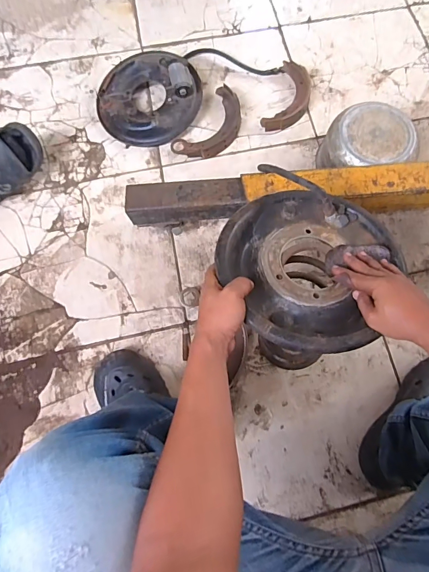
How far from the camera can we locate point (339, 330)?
505 mm

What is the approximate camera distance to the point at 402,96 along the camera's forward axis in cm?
94.8

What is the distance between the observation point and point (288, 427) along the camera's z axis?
0.76 m

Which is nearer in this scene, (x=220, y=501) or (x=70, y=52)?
(x=220, y=501)

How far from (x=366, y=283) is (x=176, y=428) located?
0.28 meters

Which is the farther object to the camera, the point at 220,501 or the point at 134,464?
the point at 134,464

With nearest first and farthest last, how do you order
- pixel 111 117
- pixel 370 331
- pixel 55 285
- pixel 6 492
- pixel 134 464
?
pixel 6 492 → pixel 134 464 → pixel 370 331 → pixel 55 285 → pixel 111 117

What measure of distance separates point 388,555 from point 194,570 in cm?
20.8

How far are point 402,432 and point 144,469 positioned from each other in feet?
1.41

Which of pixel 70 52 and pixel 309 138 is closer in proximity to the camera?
pixel 309 138

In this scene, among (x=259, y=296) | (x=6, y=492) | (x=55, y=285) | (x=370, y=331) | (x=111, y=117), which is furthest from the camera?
(x=111, y=117)

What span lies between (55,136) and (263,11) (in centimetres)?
69.8

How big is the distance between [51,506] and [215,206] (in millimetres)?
547

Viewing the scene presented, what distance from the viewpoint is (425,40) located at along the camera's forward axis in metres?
0.99

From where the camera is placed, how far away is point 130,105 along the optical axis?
1.01 meters

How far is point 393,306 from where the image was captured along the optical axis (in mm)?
436

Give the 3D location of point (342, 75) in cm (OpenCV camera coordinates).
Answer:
(35.1, -57.8, 97.8)

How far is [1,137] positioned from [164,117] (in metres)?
0.36

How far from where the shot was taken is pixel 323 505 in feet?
2.33

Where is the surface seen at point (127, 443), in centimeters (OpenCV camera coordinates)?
(-8.5, 15.9, 42.3)

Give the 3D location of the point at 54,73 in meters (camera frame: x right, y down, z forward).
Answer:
(-0.430, -0.587, 1.083)

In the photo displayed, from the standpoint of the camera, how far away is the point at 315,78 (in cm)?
99.0

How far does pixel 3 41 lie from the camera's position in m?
1.12
